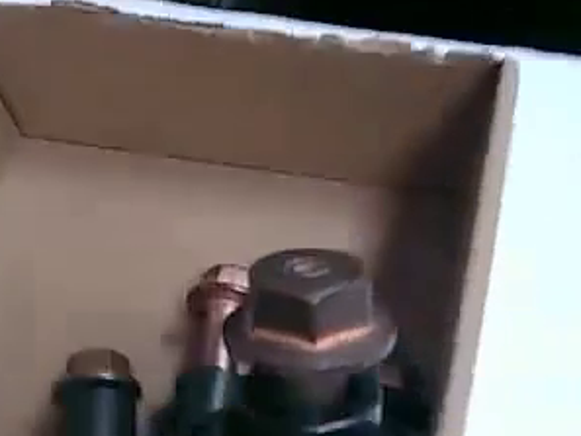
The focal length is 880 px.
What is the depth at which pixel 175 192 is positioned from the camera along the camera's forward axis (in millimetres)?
259

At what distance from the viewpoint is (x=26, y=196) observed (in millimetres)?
264

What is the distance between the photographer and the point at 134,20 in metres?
0.23

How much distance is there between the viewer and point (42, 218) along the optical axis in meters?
0.26

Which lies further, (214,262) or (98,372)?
(214,262)

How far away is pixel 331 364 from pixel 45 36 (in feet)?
0.52

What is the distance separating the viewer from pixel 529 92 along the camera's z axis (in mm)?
275

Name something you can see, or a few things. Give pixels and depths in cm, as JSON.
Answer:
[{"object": "copper bolt", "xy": [308, 311], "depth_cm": 11.2}]

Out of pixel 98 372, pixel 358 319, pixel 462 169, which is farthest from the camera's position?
pixel 462 169

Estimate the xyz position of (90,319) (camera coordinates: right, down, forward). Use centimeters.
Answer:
(-5.3, 2.7, 23.5)

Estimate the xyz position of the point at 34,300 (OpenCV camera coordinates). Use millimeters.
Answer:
(-69, 22, 241)

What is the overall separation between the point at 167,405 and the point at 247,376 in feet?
0.35

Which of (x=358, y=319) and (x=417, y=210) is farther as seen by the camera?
(x=417, y=210)

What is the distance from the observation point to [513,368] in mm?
216

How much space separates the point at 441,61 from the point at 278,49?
40mm

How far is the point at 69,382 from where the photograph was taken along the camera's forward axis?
0.665ft

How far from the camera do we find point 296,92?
233 mm

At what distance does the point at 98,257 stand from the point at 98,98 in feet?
0.14
